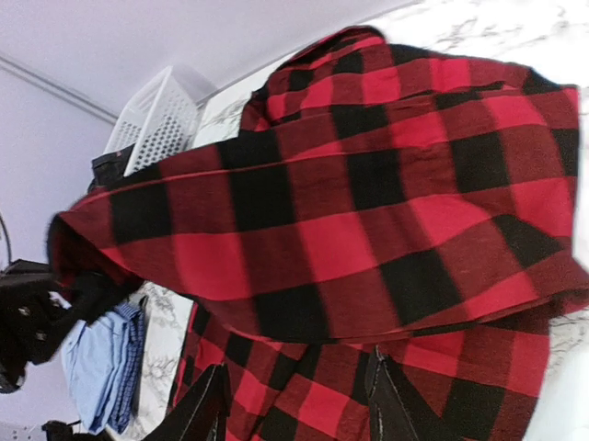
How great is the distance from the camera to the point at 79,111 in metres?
0.691

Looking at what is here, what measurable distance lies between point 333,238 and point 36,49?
0.767 metres

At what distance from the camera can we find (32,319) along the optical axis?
0.162 metres

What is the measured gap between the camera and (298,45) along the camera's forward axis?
0.468 metres

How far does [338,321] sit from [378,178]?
0.103 metres

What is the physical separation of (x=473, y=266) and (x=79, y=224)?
0.779 ft

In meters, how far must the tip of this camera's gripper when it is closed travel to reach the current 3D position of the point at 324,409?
0.175

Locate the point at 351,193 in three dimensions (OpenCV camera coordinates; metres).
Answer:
(0.044, -0.017, 0.214)

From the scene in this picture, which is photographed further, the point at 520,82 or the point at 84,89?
the point at 84,89

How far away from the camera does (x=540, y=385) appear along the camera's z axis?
132mm

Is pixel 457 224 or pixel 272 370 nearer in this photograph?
pixel 457 224

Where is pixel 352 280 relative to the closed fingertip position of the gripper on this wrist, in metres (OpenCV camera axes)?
(0.039, -0.014, 0.092)

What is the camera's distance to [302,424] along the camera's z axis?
9.35 inches

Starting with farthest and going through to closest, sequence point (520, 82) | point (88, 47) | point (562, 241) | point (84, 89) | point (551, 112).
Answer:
point (84, 89), point (88, 47), point (520, 82), point (551, 112), point (562, 241)

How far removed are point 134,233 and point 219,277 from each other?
5.7 cm

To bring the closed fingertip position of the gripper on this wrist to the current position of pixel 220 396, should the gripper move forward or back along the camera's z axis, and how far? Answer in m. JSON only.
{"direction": "back", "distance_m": 0.018}

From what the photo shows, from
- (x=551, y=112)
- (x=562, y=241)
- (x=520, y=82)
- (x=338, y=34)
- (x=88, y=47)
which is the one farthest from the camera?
(x=88, y=47)

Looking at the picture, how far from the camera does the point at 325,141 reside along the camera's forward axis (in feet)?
0.733

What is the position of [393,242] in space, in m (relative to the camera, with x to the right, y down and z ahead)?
(0.068, 0.015, 0.195)

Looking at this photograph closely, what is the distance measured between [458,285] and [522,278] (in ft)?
0.129

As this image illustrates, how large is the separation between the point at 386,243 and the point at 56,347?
243 mm

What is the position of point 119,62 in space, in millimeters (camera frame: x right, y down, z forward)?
(-352, -325, 547)

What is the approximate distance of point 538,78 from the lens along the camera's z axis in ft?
0.629

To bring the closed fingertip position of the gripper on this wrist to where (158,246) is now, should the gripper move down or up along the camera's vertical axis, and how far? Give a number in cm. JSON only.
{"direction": "up", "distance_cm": 3.5}

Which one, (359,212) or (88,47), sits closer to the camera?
(359,212)

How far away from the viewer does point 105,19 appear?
42.9 centimetres

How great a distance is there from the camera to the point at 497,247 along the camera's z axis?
0.526 ft
